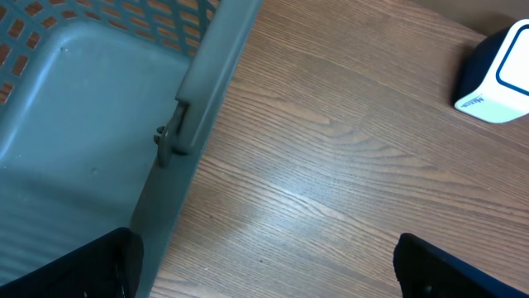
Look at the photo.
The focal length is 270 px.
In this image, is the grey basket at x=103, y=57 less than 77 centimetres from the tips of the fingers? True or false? True.
